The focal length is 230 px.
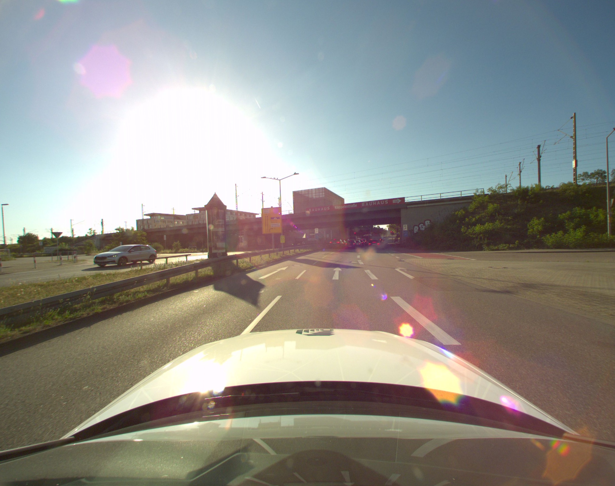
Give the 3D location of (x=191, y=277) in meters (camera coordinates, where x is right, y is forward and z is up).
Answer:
(-4.42, 8.45, -1.30)

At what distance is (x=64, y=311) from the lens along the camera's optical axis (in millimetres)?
4594

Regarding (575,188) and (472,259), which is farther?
(575,188)

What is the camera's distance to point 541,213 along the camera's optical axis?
2432 cm

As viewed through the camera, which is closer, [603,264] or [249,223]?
[603,264]

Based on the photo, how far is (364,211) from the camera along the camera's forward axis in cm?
4154

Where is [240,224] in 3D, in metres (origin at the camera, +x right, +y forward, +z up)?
(-17.48, 56.27, 4.12)

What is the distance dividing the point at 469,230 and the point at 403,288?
23028 mm

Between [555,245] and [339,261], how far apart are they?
58.8ft

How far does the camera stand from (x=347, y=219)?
140 feet

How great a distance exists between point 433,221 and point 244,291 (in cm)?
3170

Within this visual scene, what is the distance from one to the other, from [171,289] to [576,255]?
2300 centimetres

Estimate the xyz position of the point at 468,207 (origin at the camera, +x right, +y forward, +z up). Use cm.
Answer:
(2197, 3231, 479)

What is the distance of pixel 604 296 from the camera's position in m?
5.69

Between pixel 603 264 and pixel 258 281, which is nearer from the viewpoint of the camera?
pixel 258 281

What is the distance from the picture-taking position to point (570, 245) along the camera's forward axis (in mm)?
18739

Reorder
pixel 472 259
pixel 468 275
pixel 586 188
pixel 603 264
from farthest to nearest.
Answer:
pixel 586 188
pixel 472 259
pixel 603 264
pixel 468 275

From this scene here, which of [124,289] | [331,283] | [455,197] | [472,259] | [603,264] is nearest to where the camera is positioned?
[124,289]

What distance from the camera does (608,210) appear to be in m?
20.3

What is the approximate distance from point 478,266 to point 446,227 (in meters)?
18.0

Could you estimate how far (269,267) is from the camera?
13918 mm

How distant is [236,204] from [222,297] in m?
50.4

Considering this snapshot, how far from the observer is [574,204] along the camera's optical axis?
24105mm
